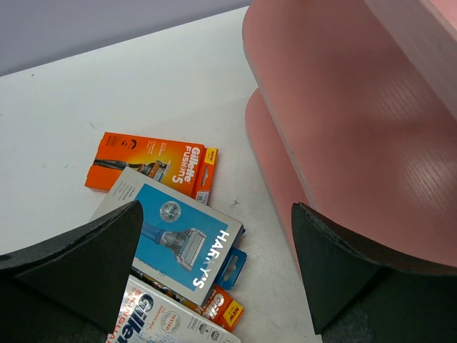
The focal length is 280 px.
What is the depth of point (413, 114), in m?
0.25
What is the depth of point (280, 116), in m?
0.26
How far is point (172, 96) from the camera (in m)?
0.52
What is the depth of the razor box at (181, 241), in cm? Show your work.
Real span ≈ 19.3 cm
Edges: (105, 198), (227, 268)
Span in pixels = √((227 − 105)² + (268 − 198)²) = 141 px
Distance = focal length × real span ÷ span in pixels = 280 × 19.3 ÷ 141 = 38.3 cm
